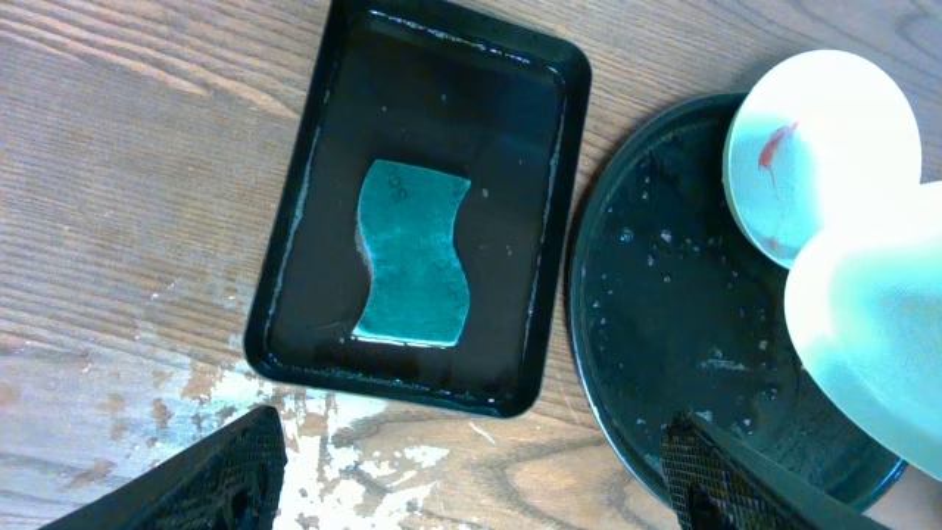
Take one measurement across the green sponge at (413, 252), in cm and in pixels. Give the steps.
True size ≈ 11.7 cm
Edge pixels: (410, 344), (416, 166)
Apparent size = √((416 − 410)² + (344 − 166)²) = 178 px
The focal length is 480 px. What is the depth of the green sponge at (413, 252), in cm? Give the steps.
Depth = focal length × true size / apparent size = 480 × 11.7 / 178 = 31.6 cm
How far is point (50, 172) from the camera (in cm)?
29.7
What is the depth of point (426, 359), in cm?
33.4
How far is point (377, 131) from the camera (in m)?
0.34
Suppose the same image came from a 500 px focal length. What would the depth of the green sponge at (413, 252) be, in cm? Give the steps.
Depth = focal length × true size / apparent size = 500 × 11.7 / 178 = 32.9 cm
